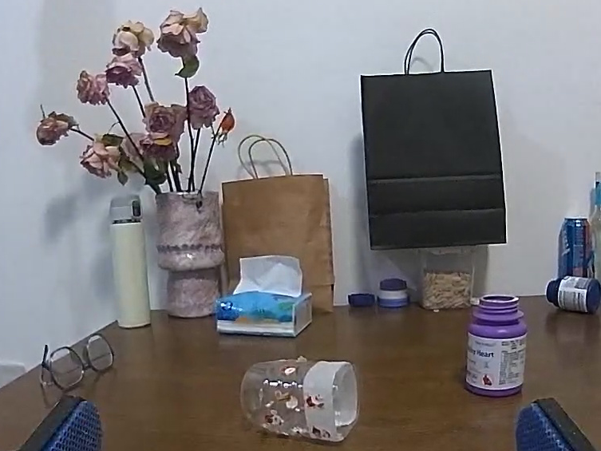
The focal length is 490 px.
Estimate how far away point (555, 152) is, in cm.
96.3
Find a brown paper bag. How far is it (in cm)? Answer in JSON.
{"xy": [277, 212], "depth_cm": 95.3}
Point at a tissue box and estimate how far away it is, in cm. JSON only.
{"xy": [251, 313], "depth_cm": 76.9}
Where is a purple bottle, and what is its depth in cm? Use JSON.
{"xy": [499, 330], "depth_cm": 46.6}
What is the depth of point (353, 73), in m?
0.97
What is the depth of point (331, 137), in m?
0.99
